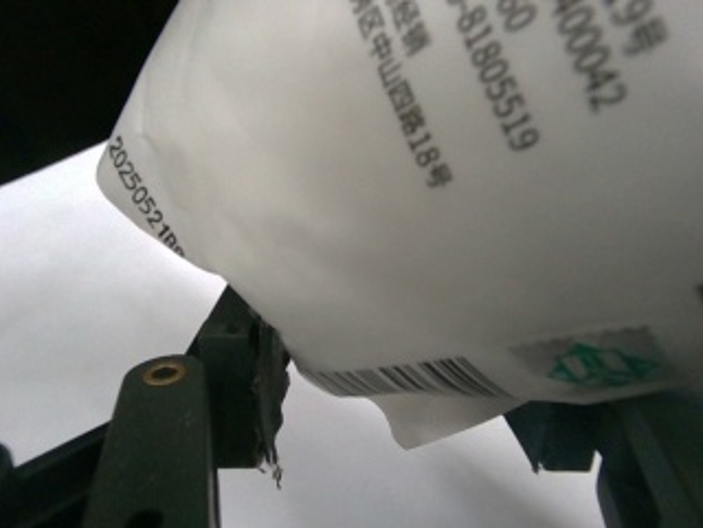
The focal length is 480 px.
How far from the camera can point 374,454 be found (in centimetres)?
13.9

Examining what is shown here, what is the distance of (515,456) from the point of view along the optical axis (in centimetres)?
13.3

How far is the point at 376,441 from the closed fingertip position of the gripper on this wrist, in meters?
0.055

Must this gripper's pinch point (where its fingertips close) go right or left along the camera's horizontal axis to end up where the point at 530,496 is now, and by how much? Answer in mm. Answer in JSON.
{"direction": "right", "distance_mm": 40}

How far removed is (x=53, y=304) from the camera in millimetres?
212

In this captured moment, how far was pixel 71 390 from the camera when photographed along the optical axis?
0.173m

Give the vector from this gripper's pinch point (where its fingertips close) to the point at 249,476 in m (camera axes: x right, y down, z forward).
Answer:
(-0.037, 0.056, 0.027)

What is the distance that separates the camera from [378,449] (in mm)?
140

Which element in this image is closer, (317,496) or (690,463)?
(690,463)

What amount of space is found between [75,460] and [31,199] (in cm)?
29.1

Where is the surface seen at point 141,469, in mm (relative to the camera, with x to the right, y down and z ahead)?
(-24, 23, 53)

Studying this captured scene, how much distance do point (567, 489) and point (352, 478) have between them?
5.7 cm

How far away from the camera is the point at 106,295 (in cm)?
21.1

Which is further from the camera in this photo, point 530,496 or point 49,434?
point 49,434

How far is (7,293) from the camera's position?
223mm

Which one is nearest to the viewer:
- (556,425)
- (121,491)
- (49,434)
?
(121,491)

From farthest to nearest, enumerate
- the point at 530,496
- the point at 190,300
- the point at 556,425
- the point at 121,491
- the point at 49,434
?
the point at 190,300, the point at 49,434, the point at 530,496, the point at 556,425, the point at 121,491

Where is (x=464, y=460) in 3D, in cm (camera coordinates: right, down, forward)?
(3.2, 5.5, 13.4)

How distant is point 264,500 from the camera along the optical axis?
13.3 centimetres

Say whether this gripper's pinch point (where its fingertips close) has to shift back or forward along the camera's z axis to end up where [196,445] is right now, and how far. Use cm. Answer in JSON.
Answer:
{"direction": "back", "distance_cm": 5.6}

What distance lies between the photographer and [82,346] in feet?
0.622

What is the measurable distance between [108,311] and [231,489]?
0.348ft

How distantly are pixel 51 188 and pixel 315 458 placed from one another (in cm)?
26.5

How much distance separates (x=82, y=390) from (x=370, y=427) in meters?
0.108

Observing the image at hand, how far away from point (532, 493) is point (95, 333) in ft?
0.560

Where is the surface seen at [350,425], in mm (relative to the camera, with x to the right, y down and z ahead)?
(0, 50, 147)
